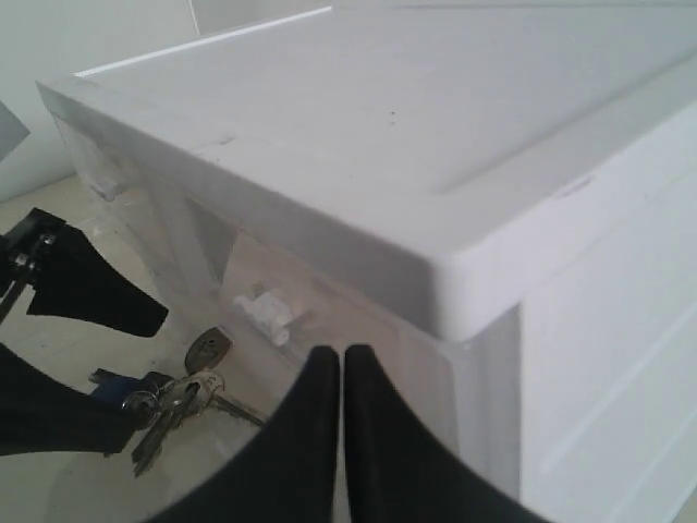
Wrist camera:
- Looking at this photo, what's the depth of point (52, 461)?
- roughly 352 mm
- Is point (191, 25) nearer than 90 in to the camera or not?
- yep
